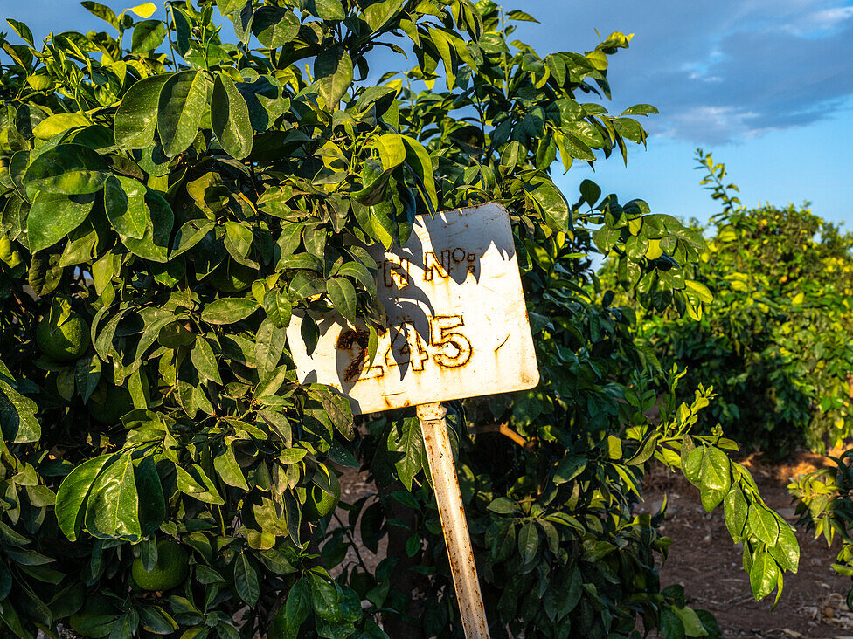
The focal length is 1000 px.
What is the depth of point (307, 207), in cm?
106.0
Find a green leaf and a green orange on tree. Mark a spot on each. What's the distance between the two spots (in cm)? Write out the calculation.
Green leaf: at (114, 503), depth ≈ 89.7 cm
Green orange on tree: at (63, 333), depth ≈ 111.3 cm
Difference across the image ≈ 20.4 cm
Depth difference = 111.3 − 89.7 = 21.6 cm
Distance = √(difference across the image² + depth difference²) = √(20.4² + 21.6²) = 29.7 cm
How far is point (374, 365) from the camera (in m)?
1.125
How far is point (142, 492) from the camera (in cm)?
91.7
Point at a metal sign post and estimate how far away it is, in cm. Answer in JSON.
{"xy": [433, 353], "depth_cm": 112.6}
